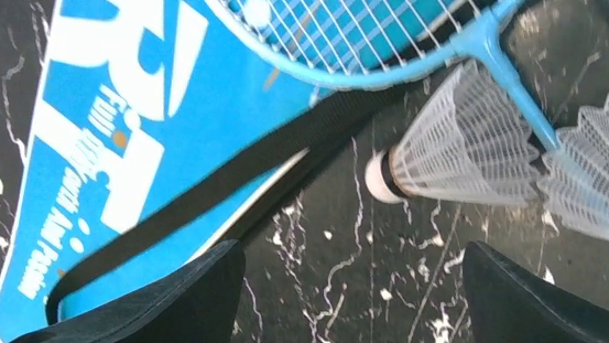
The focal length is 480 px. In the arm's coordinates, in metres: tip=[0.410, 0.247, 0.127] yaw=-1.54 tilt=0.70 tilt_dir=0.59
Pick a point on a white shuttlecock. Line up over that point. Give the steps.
White shuttlecock: at (461, 154)
Going straight down, the gripper lands at: (420, 192)
Error right in the image ≈ 0.020 m
Error up in the image ≈ 0.021 m
Image right, in the arm's axes = (cos(yaw), sin(yaw)) = (cos(-1.54), sin(-1.54)) = (0.031, -1.000)
Image up, in the arm's axes = (-sin(yaw), cos(yaw)) = (1.000, 0.031)
Move = error right * image right + error up * image up = 0.020 * (0.031, -1.000) + 0.021 * (1.000, 0.031) = (0.022, -0.019) m
Target = tip + move = (0.410, 0.247) + (0.022, -0.019) = (0.432, 0.228) m
Length of the move = sqrt(0.022^2 + (-0.019)^2) = 0.029 m
Lined up to begin with (within 0.02 m)? 0.029 >= 0.02, so no
